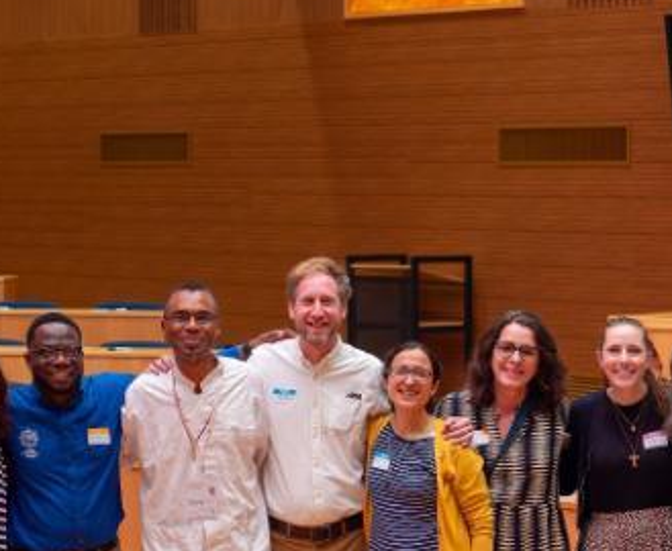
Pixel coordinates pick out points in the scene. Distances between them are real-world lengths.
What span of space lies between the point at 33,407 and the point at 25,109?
1114cm

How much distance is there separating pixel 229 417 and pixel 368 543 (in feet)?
2.08

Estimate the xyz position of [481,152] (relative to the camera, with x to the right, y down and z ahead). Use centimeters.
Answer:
(93, -79, 1364)

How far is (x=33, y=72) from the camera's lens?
1693 cm

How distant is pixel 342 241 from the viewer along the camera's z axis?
14.6m

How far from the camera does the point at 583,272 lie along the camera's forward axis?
42.7ft

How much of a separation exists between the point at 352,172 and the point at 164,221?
80.2 inches

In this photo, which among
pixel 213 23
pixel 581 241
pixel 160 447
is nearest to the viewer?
pixel 160 447

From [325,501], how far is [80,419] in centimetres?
79

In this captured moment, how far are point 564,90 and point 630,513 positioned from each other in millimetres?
6890

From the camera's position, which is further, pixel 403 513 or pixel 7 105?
pixel 7 105

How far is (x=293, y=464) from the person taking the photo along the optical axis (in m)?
6.36

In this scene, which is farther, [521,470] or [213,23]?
[213,23]

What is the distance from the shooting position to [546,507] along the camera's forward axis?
21.2 ft

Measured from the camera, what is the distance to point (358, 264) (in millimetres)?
13969

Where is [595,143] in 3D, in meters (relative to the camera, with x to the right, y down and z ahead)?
(1.58, -0.80, 12.93)

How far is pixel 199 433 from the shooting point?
6.21 metres

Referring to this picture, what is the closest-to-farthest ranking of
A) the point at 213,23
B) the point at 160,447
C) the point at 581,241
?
the point at 160,447 < the point at 581,241 < the point at 213,23

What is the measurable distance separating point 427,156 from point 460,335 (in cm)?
125

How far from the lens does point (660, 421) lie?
6463 millimetres

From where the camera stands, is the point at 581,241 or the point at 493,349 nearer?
the point at 493,349

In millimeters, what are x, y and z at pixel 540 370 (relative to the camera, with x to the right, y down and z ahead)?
(621, 290, 6413)

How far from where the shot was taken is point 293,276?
633cm
